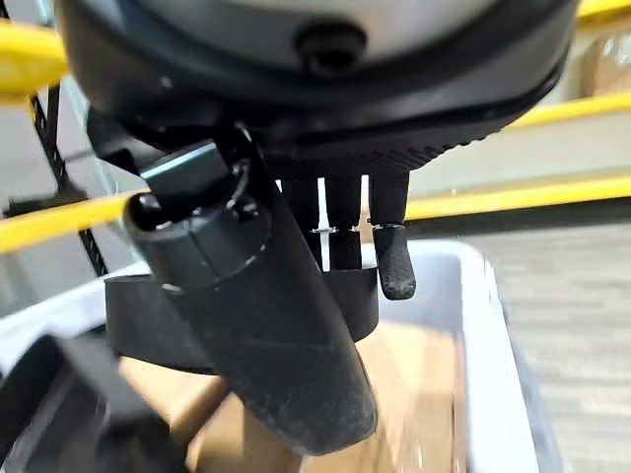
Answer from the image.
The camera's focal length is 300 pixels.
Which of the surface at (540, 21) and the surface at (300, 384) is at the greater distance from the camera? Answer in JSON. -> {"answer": "surface at (300, 384)"}
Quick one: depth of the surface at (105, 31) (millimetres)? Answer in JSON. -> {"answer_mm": 43}
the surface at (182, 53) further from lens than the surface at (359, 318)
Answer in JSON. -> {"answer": false}
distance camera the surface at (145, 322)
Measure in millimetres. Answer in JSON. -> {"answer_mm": 89}
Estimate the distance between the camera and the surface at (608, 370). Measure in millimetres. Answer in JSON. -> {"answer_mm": 655}
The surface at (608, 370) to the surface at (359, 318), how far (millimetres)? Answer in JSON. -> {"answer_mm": 875}
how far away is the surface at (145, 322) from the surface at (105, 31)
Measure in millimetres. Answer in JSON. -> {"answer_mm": 74}
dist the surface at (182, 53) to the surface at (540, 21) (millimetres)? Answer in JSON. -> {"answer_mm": 51}
